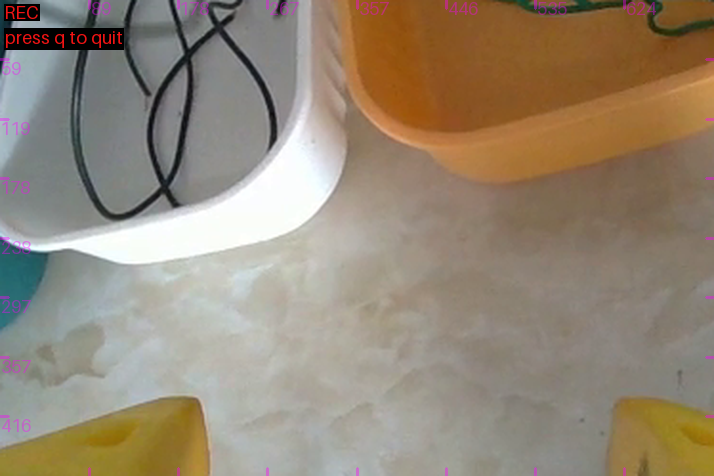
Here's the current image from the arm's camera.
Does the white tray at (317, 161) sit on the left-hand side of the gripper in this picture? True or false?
true
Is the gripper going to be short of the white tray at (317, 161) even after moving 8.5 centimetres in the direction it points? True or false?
true
